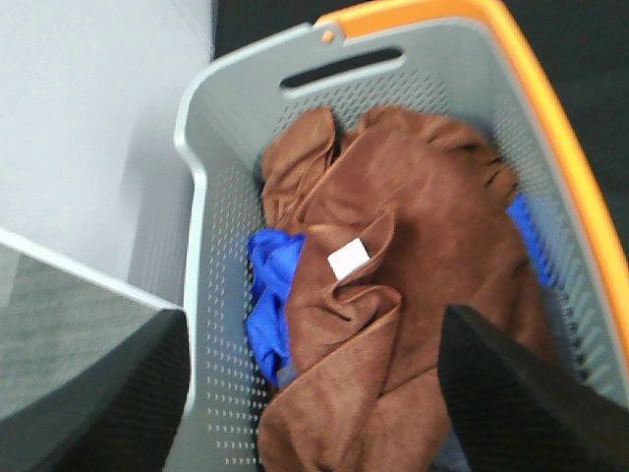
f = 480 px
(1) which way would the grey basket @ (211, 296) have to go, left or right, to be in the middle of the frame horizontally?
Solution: right
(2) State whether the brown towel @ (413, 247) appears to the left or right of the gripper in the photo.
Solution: right
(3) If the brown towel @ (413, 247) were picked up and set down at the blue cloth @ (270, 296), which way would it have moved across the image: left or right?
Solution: left
